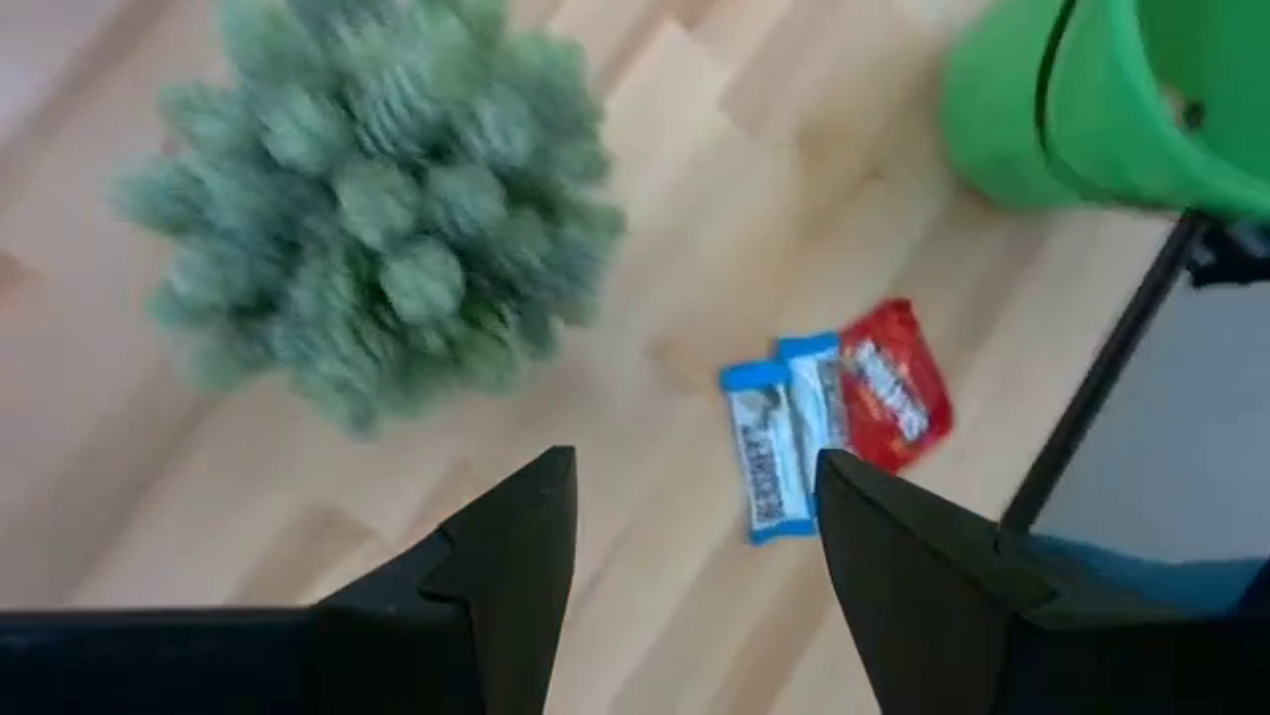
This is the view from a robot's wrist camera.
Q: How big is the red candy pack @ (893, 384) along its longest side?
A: About 0.081 m, I think.
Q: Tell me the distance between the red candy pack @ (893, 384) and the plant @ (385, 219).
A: I'd say 0.276 m.
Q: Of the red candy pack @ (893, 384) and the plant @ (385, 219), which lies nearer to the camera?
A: The plant is closest.
